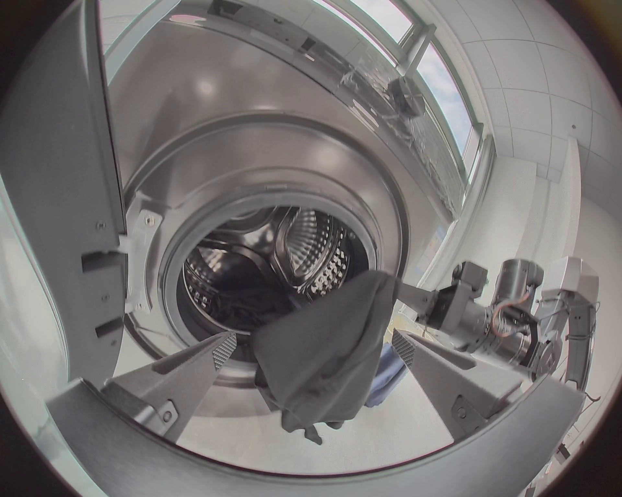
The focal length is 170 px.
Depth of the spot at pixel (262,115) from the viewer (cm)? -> 12.2 centimeters
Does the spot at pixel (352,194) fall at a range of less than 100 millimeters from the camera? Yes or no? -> no
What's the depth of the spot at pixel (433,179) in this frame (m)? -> 0.223 meters
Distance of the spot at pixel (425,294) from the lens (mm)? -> 155 millimeters
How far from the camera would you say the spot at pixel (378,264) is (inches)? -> 10.3 inches
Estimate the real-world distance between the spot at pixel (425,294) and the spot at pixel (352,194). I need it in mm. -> 143 millimeters
